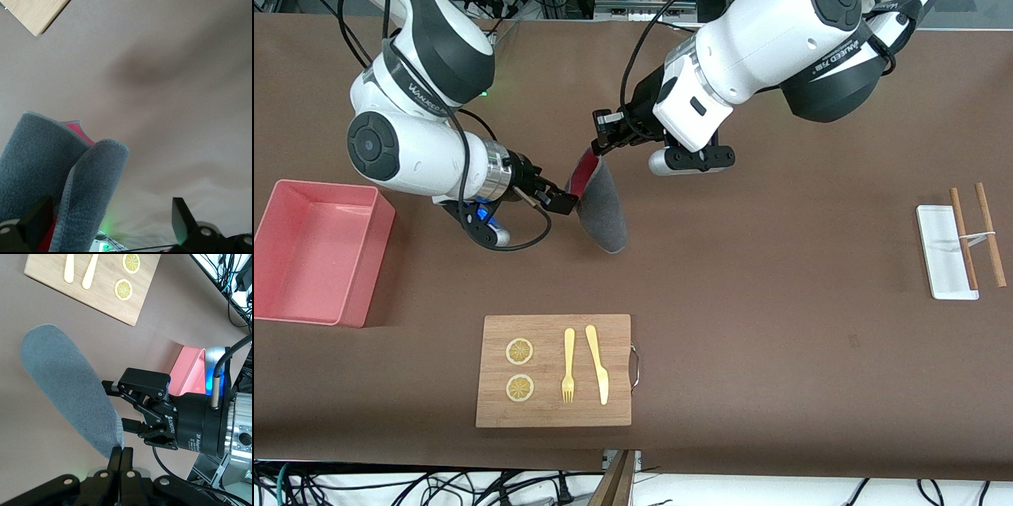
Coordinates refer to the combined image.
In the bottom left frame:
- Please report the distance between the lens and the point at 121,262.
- ~577 millimeters
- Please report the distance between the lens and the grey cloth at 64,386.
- ~179 millimeters
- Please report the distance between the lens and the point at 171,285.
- ~719 millimeters
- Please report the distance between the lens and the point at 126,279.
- ~605 millimeters
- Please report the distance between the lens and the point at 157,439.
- ~334 millimeters
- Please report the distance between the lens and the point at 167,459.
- ~1112 millimeters
